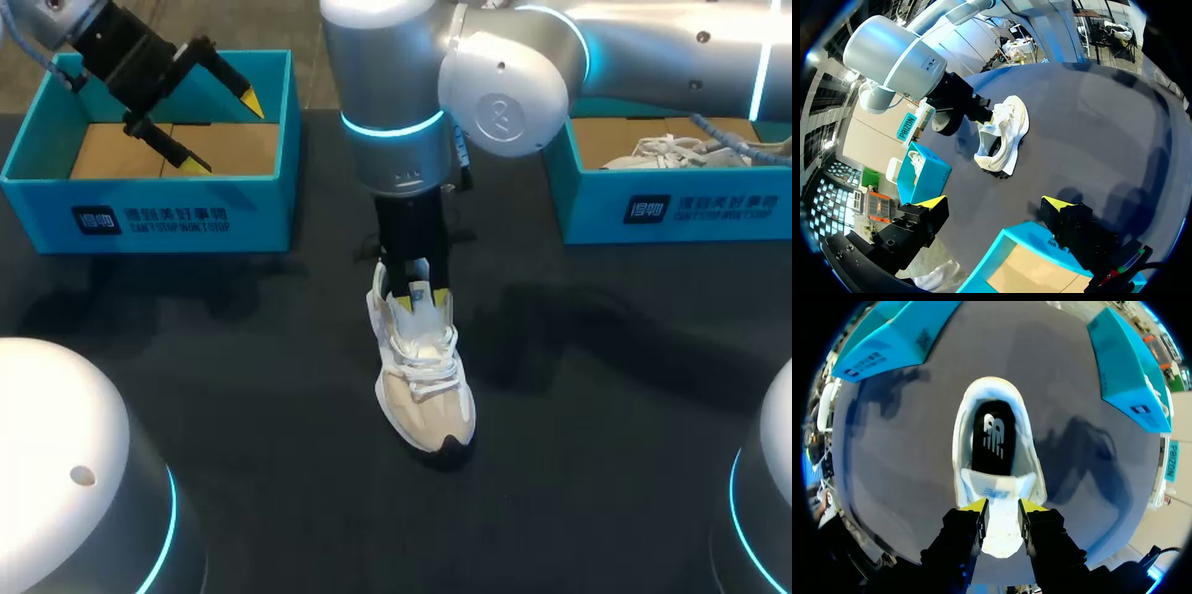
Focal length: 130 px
range to the shoe seen at (1005,137) - 344 millimeters
the spot at pixel (919,183) camera distance - 460 millimeters
the spot at pixel (892,201) depth from viewpoint - 2746 millimeters
the spot at pixel (1025,182) z-depth - 358 millimeters
the spot at pixel (987,67) minus the spot at pixel (1023,233) depth - 2168 millimeters
the spot at pixel (902,57) distance from viewpoint - 107 millimeters
the spot at pixel (1104,122) depth - 270 millimeters
